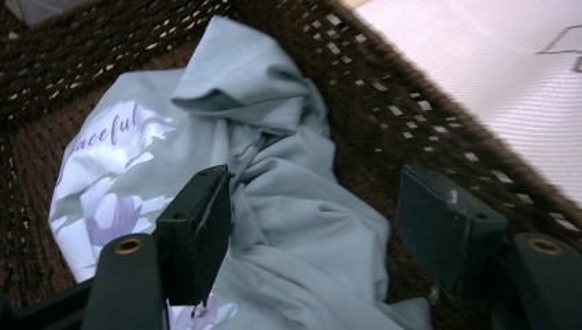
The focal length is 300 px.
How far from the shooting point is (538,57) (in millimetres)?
267

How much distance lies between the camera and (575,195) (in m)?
0.211

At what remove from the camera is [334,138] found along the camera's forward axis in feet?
0.824

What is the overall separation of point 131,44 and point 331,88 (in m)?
0.197

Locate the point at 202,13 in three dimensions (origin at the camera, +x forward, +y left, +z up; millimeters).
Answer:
(297, 89, 153)

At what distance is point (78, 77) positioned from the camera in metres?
0.271

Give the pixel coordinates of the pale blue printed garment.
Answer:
(275, 206)

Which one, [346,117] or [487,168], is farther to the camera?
[346,117]

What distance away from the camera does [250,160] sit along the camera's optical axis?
204 millimetres

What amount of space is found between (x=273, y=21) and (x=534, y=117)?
0.231 metres

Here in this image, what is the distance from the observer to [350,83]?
20.6 cm

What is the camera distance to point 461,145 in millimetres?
143

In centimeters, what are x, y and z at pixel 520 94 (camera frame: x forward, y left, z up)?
(25.2, -19.6, 6.1)

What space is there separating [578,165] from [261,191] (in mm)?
234

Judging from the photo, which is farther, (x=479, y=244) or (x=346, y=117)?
(x=346, y=117)

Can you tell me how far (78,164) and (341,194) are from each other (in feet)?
0.662

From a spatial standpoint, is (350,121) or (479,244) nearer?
(479,244)

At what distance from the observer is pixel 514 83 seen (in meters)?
0.258
